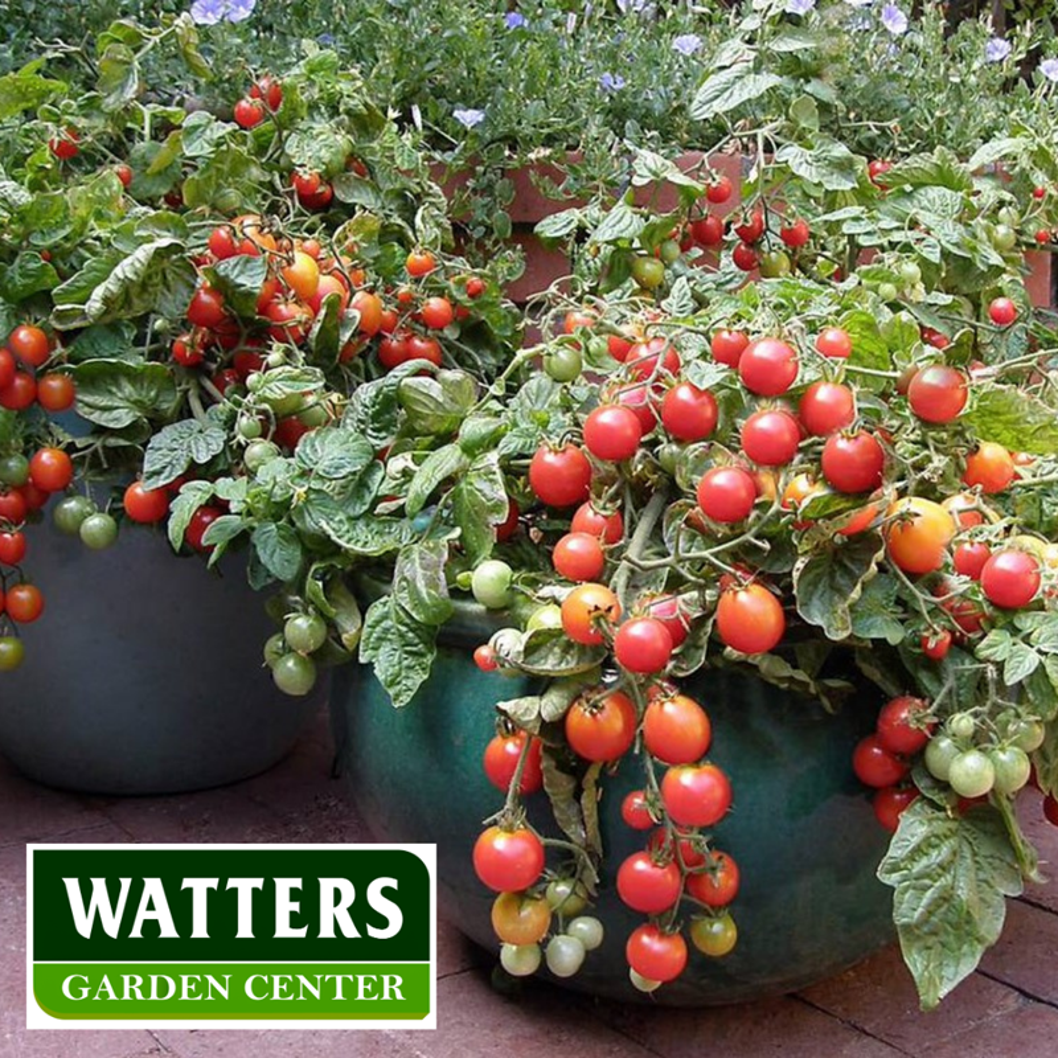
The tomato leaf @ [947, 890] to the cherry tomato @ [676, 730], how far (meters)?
~0.156 meters
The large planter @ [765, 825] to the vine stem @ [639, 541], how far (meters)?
~0.166 meters
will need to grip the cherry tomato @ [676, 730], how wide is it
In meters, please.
~0.032 meters
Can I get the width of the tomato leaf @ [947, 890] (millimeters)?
~68 millimeters
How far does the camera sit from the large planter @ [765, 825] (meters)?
~1.225 meters
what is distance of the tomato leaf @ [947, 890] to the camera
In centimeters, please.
~114.1 centimeters
